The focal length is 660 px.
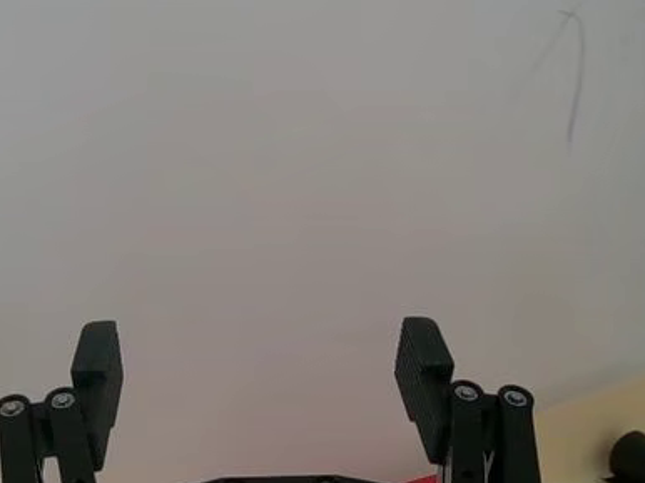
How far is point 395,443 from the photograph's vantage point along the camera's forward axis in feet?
1.877

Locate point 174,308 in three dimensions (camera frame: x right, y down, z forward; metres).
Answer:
(-0.100, 0.045, 0.435)

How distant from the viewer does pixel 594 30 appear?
23.53 inches

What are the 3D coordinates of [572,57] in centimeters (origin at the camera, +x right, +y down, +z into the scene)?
(21.2, -15.7, 59.2)

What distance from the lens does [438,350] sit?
6.83 inches

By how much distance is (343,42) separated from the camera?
1.519 feet

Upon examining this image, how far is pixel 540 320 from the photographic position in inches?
25.85

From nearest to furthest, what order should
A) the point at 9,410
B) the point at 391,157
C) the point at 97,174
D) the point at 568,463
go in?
the point at 9,410 < the point at 97,174 < the point at 391,157 < the point at 568,463

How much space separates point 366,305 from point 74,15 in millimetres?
299

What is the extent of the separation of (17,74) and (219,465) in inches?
11.83

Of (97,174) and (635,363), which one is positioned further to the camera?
(635,363)

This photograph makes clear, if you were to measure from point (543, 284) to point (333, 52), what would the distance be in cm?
32.4

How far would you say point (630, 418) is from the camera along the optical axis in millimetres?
687

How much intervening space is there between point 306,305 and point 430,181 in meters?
0.143

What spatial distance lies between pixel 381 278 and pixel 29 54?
1.002 ft

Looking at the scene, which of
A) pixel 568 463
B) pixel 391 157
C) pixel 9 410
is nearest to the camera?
pixel 9 410

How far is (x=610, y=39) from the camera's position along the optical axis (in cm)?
61.3

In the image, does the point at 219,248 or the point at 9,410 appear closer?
the point at 9,410

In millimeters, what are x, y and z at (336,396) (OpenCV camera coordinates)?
(11, 125, 528)

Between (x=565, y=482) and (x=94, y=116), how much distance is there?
0.534 meters

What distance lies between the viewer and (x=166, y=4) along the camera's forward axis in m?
0.390

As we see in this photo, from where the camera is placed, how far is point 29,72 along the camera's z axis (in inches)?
14.04
